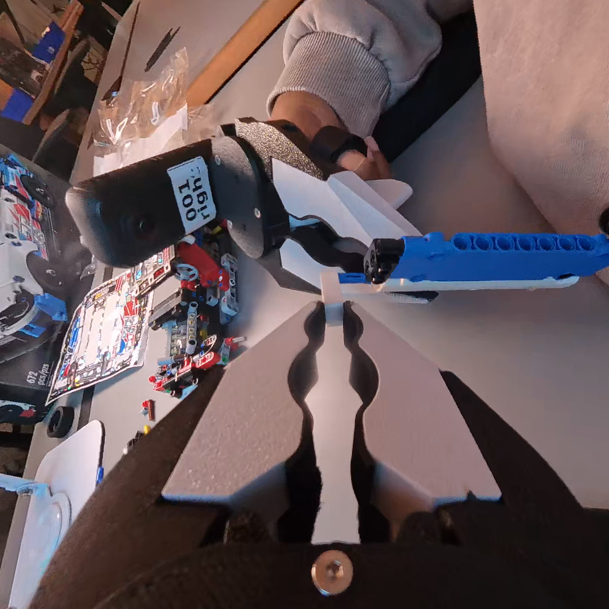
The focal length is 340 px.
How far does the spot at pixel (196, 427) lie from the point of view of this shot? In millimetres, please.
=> ~78 mm
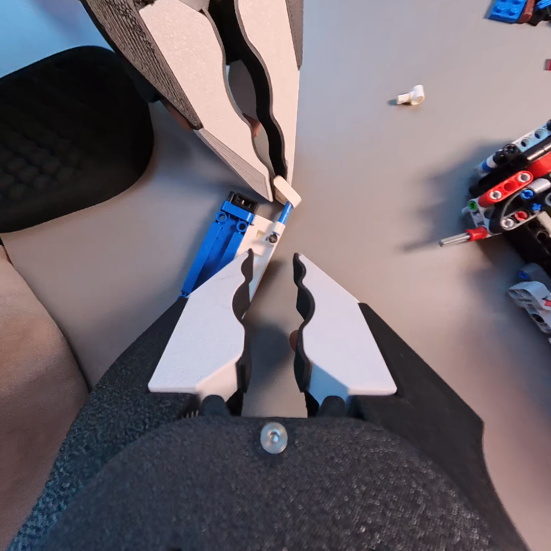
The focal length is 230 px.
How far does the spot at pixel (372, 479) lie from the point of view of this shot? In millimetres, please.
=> ~44 mm
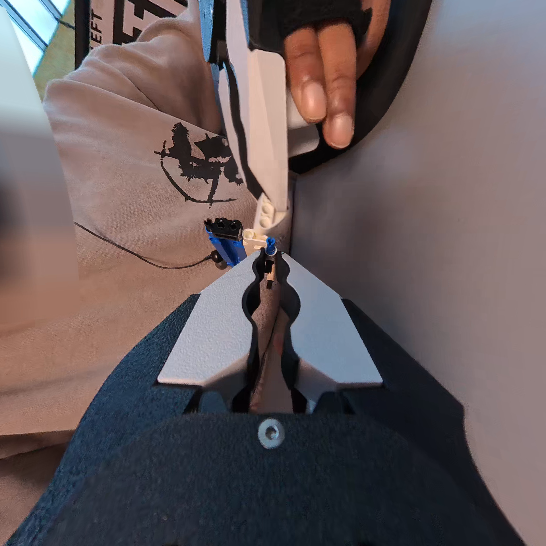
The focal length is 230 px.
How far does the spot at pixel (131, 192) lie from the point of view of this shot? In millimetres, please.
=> ~236 mm
